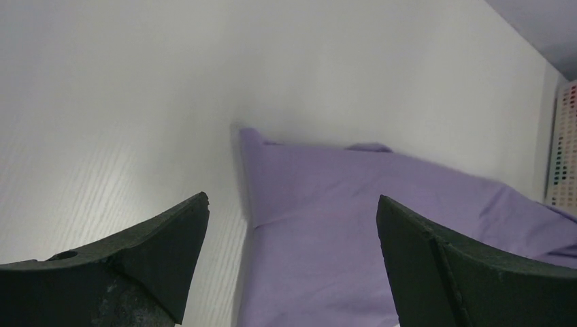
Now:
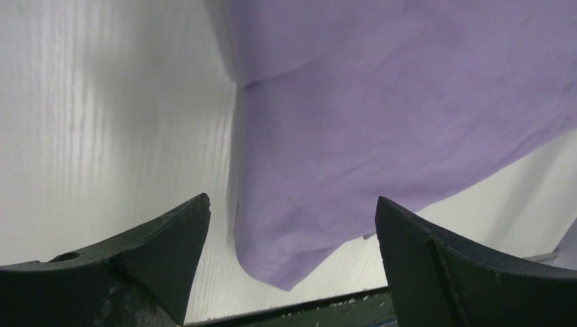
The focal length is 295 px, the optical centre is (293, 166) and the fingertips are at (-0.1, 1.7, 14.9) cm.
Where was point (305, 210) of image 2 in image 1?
[287, 316]
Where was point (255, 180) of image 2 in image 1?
[254, 287]
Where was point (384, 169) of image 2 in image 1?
[345, 289]
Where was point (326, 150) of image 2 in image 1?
[305, 272]
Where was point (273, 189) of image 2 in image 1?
[265, 296]
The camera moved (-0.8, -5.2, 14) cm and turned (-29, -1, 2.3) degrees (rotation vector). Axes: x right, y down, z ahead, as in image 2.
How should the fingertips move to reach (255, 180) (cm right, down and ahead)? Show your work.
Same point in image 1: (254, 287)
Lens distortion: small
With the camera's turn undone = (254, 287) rotated by (29, 1, -2.3) degrees = (263, 133)
Shift in y = 133 - 180 = -47 px
Pixels from centre = 133 - 166 = -33 px
Depth = (focal length * move down - pixels from centre * move ahead) / shift = (295 * (-5.2) - (-33) * 14) / (-47) = (-1534 - (-462)) / (-47) = -1072 / (-47) = 22.8 cm
Right of the camera = (x - centre x) * depth / focal length = (255 - 293) * 22.8 / 295 = -2.9 cm
Down from the camera = (y - centre y) * depth / focal length = (180 - 166) * 22.8 / 295 = 1.1 cm
From the fingertips = (right, down, depth) - fingertips = (-2.9, 1.1, 22.8) - (-0.1, 1.7, 14.9) = (-2.8, -0.6, 7.9) cm
Would closing now pinch that exact spot? no
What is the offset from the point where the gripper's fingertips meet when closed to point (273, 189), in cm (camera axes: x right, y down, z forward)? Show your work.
Same point in image 1: (265, 296)
Lens distortion: small
With the camera's turn undone = (265, 296) rotated by (29, 1, -2.3) degrees = (274, 140)
Shift in y = 140 - 189 = -49 px
Pixels from centre = 140 - 166 = -26 px
Depth = (focal length * move down - pixels from centre * move ahead) / shift = (295 * (-5.2) - (-26) * 14) / (-49) = (-1534 - (-364)) / (-49) = -1170 / (-49) = 23.9 cm
Right of the camera = (x - centre x) * depth / focal length = (273 - 293) * 23.9 / 295 = -1.6 cm
Down from the camera = (y - centre y) * depth / focal length = (189 - 166) * 23.9 / 295 = 1.9 cm
From the fingertips = (right, down, depth) - fingertips = (-1.6, 1.9, 23.9) - (-0.1, 1.7, 14.9) = (-1.5, 0.2, 9.0) cm
Would closing now pinch that exact spot? no
